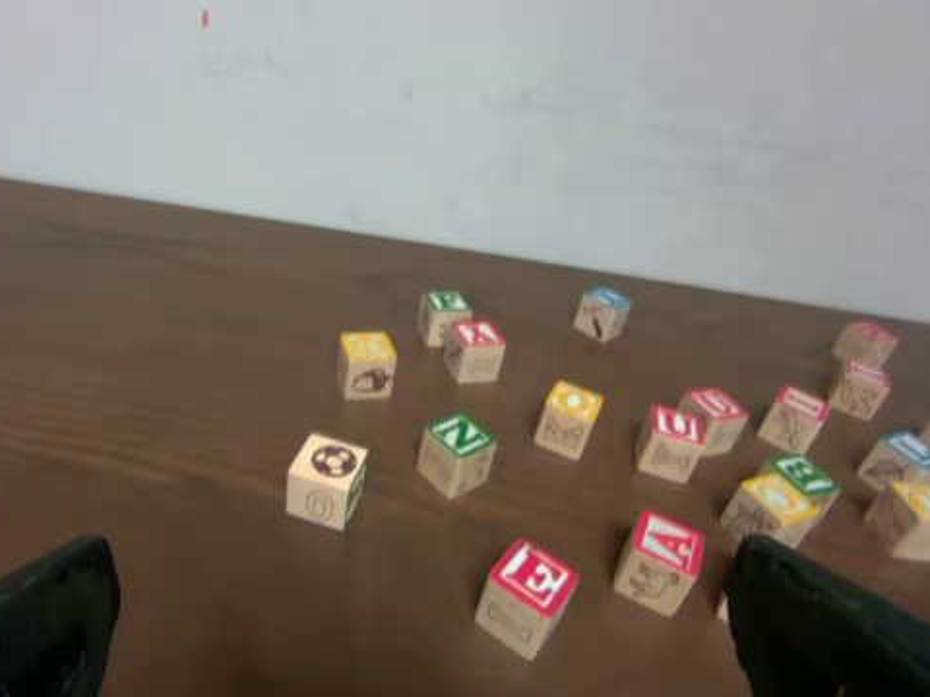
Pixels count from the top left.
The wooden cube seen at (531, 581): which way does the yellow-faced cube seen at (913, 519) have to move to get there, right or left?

Left

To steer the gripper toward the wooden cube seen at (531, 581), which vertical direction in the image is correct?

Down

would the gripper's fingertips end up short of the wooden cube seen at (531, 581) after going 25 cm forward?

No

